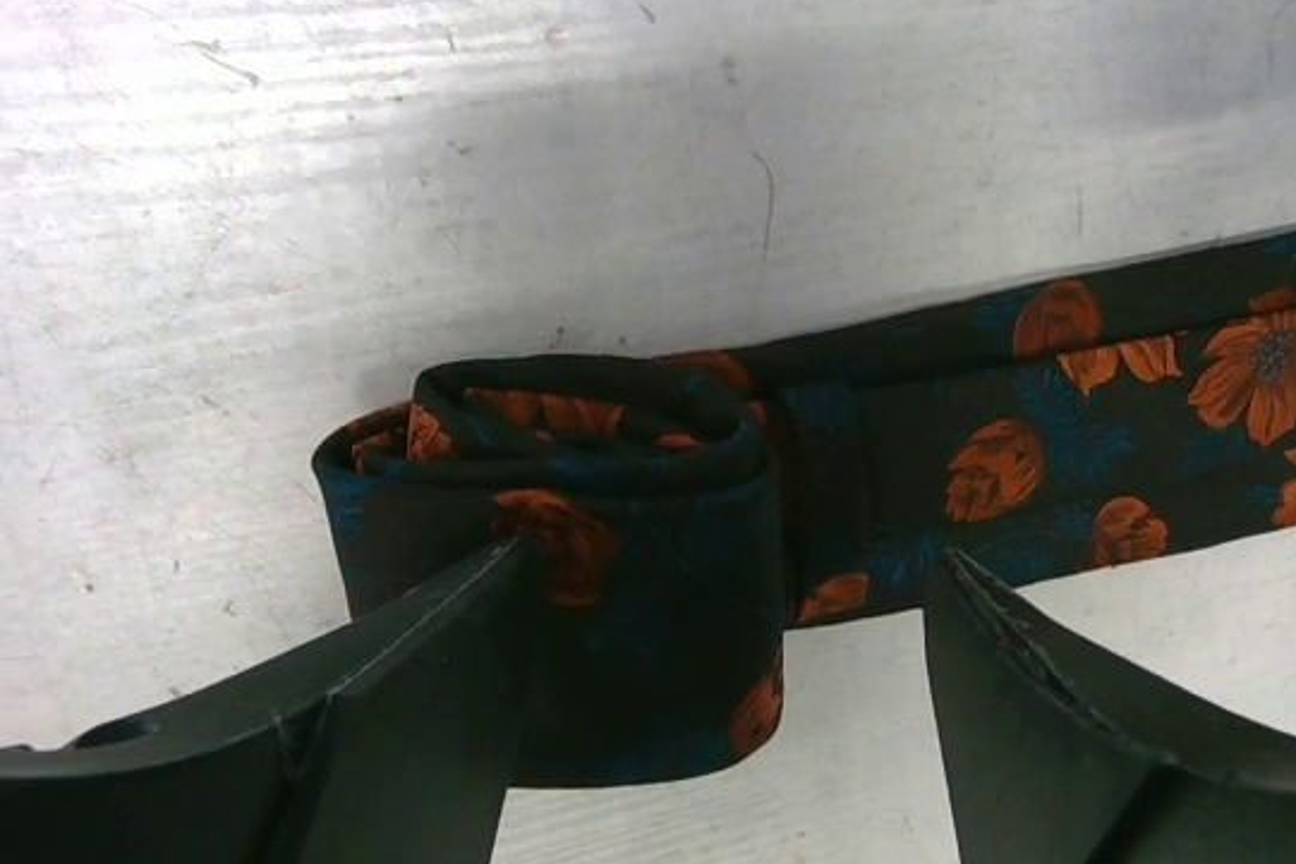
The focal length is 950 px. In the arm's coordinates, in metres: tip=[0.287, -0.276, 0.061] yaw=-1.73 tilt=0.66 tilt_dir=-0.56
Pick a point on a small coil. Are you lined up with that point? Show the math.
Small coil: at (561, 518)
Where the gripper would land, going straight down: (730, 564)
Offset right in the picture: about -0.026 m
Offset up in the picture: about 0.009 m
Picture right, in the arm's axes = (cos(yaw), sin(yaw)) = (cos(-1.73), sin(-1.73)) = (-0.159, -0.987)
Picture up, in the arm's axes = (-sin(yaw), cos(yaw)) = (0.987, -0.159)
Move = offset right * picture right + offset up * picture up = -0.026 * (-0.159, -0.987) + 0.009 * (0.987, -0.159) = (0.013, 0.024) m
New position = tip + move = (0.287, -0.276) + (0.013, 0.024) = (0.300, -0.252) m
Distance to move = sqrt(0.013^2 + 0.024^2) = 0.027 m
Lined up (within 0.02 m)? 0.027 >= 0.02, so no
